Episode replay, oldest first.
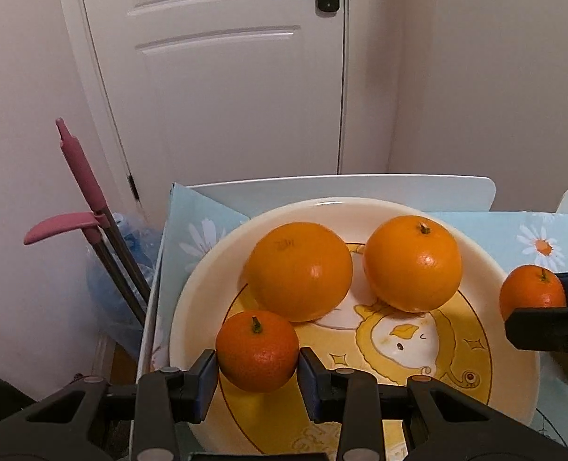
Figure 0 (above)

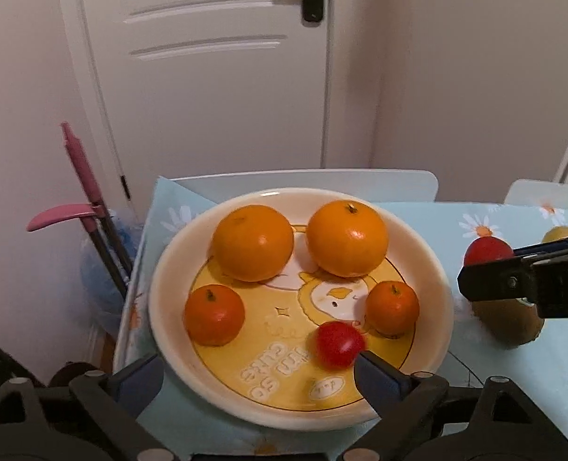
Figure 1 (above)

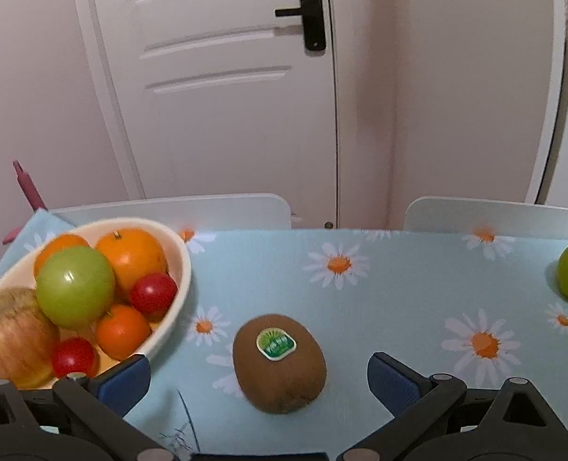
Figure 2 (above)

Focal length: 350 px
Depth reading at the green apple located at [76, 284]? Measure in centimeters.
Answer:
18.4 cm
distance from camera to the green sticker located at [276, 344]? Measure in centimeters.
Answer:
17.9 cm
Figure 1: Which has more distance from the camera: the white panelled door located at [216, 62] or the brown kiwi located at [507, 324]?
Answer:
The white panelled door
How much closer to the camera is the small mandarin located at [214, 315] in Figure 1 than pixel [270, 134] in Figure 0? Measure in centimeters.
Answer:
97.9 cm
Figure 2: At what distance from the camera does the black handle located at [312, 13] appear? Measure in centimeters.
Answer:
92.2 cm
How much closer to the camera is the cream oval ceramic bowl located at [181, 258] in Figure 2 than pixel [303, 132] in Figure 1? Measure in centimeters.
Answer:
99.8 cm
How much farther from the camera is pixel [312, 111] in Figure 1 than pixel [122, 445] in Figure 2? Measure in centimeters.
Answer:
114.1 cm
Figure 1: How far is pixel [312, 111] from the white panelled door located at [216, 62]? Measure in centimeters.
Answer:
37.3 cm
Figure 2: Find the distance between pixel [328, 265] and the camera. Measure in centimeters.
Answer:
28.6 cm
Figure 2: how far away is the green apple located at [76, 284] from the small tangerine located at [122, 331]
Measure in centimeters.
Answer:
4.3 cm
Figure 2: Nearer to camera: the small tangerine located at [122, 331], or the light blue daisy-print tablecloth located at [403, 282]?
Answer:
The small tangerine
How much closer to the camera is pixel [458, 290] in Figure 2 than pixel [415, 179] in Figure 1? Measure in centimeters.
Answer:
8.2 cm
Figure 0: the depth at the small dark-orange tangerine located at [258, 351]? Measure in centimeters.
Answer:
13.5 cm
